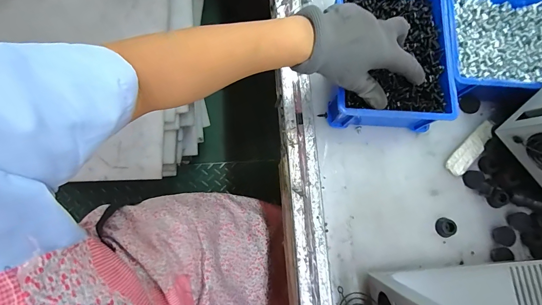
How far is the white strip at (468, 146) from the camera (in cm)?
41.6
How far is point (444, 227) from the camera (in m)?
0.381
